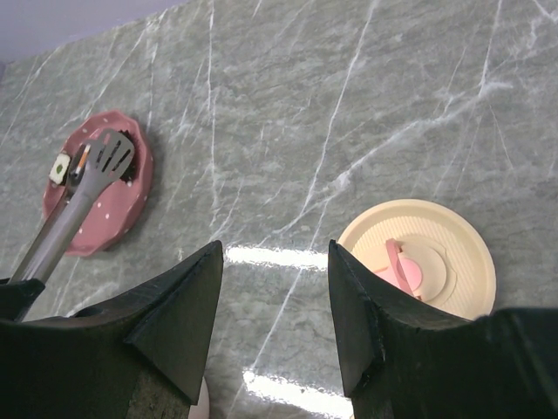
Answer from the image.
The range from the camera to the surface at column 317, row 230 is 30.9 centimetres.
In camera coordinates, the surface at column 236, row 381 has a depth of 30.9 centimetres.
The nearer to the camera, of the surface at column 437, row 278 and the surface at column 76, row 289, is the surface at column 437, row 278.
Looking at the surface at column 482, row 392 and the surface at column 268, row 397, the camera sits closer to the surface at column 482, row 392.
